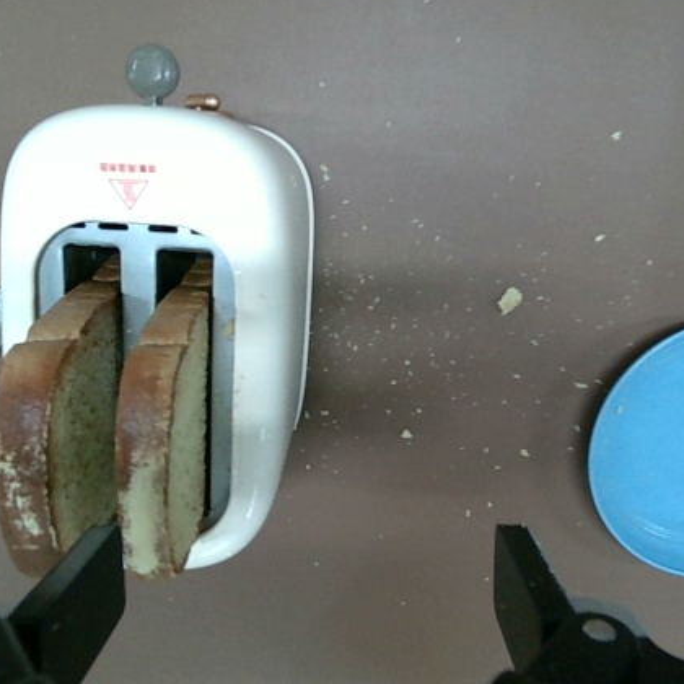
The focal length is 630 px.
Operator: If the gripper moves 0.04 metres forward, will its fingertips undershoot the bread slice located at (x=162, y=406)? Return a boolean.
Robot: true
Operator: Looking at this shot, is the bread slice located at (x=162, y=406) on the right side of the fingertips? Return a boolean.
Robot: false
